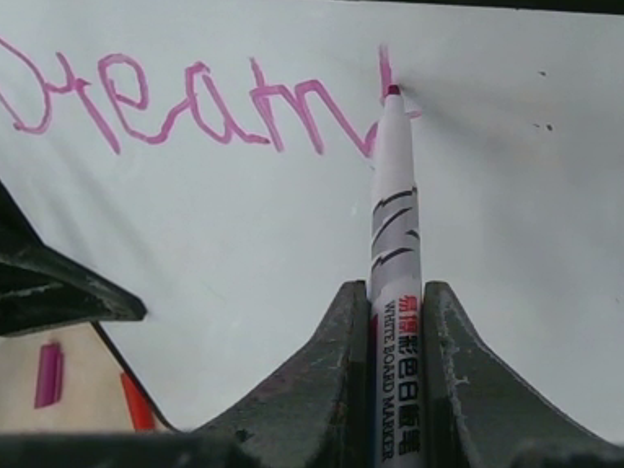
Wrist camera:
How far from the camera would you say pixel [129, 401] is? Approx. 18.5 in
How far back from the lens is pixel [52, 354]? Approx. 19.8 in
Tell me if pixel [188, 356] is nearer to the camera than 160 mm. No
